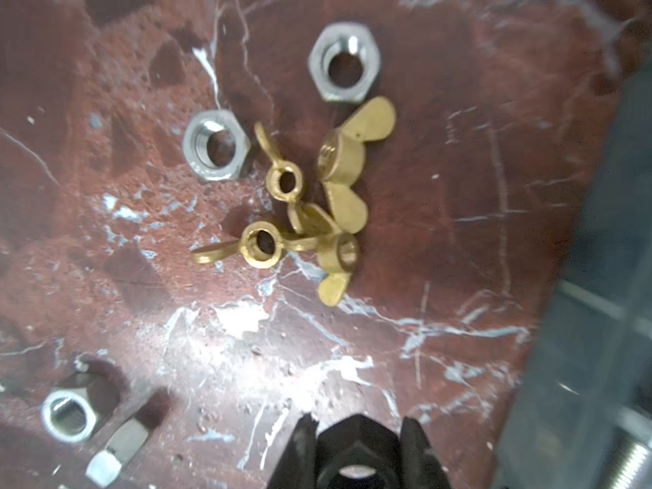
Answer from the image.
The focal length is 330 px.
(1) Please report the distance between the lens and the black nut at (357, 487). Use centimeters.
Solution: approximately 9 cm
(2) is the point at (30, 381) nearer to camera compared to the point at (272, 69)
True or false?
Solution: false
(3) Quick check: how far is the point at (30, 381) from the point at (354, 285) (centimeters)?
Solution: approximately 16 cm
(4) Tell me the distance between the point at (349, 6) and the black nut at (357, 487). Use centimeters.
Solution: approximately 15 cm
